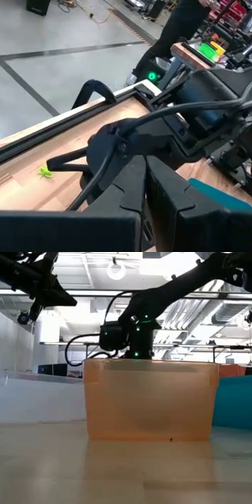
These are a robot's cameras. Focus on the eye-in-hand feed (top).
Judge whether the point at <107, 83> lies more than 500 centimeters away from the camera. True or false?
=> False
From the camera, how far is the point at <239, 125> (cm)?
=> Looks like 22.9 centimeters.
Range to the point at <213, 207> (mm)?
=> Maybe 61 millimeters.
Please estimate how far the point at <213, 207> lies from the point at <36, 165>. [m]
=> It comes to 0.384 meters.
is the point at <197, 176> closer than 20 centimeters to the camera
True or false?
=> False
